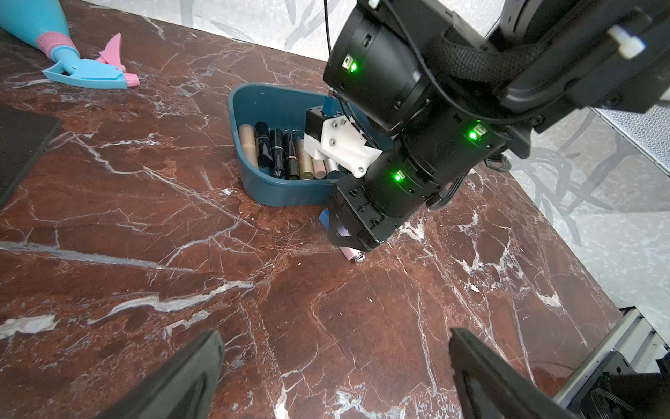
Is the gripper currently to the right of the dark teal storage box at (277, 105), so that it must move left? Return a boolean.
True
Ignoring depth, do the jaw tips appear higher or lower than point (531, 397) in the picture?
In the picture, the jaw tips appear higher than point (531, 397).
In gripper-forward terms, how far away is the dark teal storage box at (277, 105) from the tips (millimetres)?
To be level with the dark teal storage box at (277, 105), the gripper must still advance 315 mm.
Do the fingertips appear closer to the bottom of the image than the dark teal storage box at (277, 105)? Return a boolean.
True.
